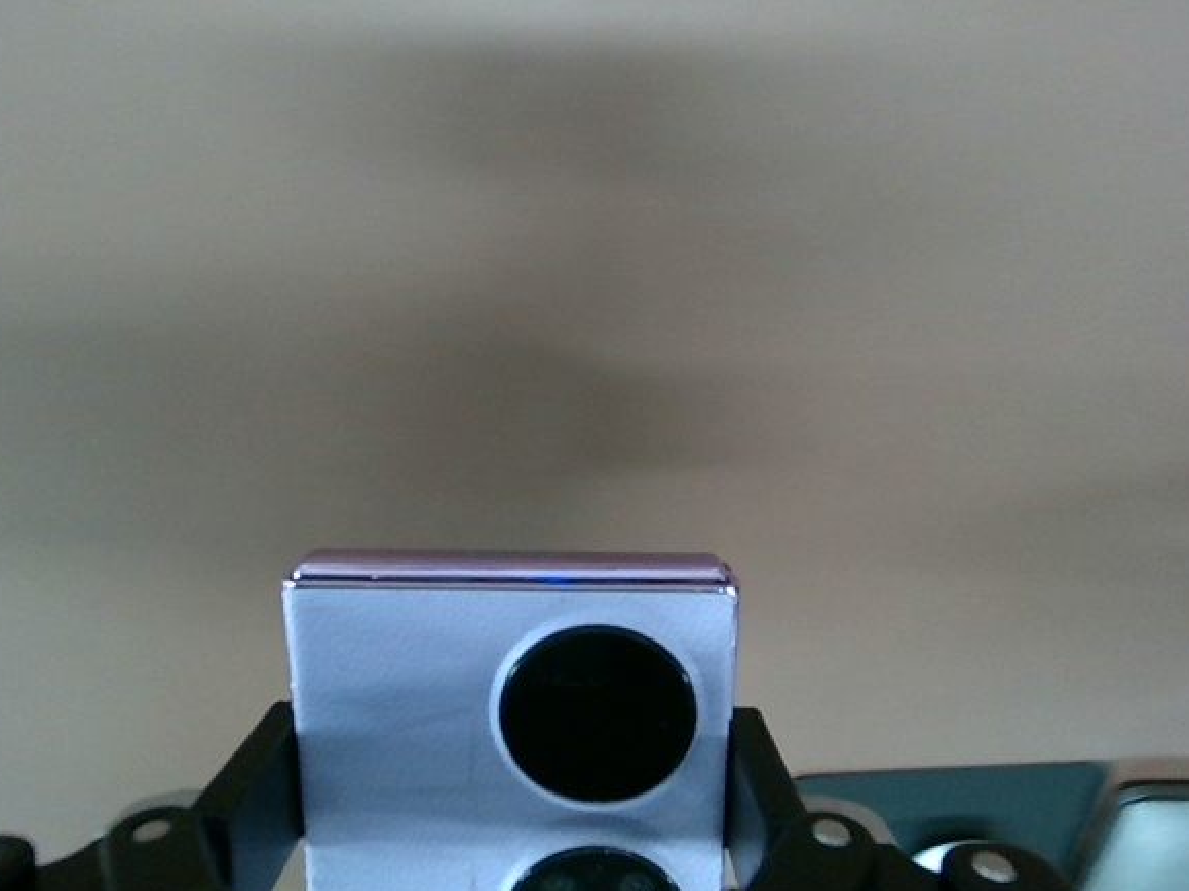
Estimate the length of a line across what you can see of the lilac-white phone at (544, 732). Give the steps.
True size ≈ 7.3 cm
Edges: (298, 732), (727, 732)
Size in the image = 727 − 298 = 429 px
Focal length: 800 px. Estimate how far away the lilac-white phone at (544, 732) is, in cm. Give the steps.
Depth = focal length × true size ÷ size in the image = 800 × 7.3 ÷ 429 = 13.6 cm
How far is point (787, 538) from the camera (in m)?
0.32
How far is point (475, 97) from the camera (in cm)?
24.0
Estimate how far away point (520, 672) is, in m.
0.13
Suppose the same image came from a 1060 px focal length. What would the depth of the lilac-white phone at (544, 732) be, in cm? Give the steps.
Depth = focal length × true size ÷ size in the image = 1060 × 7.3 ÷ 429 = 18.0 cm
